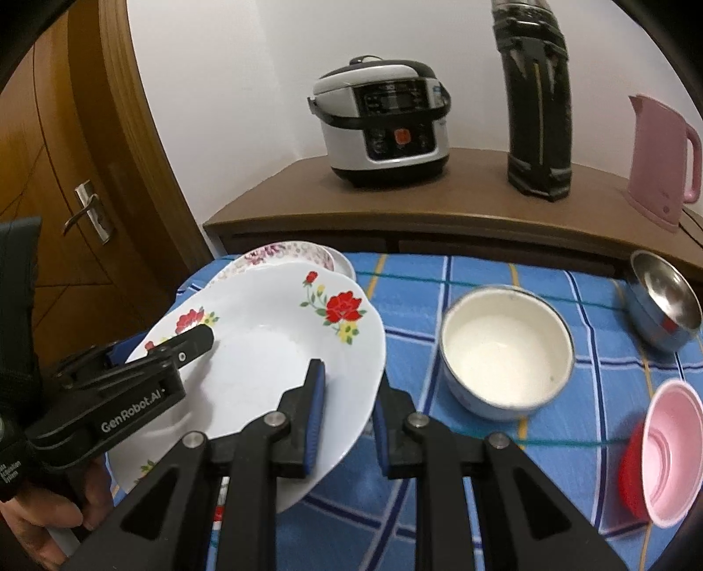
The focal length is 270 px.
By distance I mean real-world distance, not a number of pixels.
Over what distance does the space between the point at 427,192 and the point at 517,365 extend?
0.27m

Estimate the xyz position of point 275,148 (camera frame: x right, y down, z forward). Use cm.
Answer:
(-18.3, -40.9, 62.4)

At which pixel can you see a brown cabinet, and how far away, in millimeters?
(440, 206), 312 millimeters

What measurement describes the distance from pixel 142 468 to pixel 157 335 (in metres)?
0.10

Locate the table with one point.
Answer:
(483, 281)

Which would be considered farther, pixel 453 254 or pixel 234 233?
pixel 234 233

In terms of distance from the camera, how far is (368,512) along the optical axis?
0.14m

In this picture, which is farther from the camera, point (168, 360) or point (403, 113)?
point (403, 113)

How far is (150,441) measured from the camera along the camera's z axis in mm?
113

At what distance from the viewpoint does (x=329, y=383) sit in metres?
0.12

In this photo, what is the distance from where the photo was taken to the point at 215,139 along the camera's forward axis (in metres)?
0.45

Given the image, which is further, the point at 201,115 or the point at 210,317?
the point at 201,115

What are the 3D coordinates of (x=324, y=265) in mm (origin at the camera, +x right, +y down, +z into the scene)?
(-23, -41, 309)

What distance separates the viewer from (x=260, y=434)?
0.225 feet

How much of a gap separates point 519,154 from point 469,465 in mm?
411

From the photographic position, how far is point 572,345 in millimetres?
137

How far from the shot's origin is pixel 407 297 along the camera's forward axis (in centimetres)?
27.0

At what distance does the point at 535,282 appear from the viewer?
24.2cm

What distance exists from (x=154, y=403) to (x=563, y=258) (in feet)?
1.35
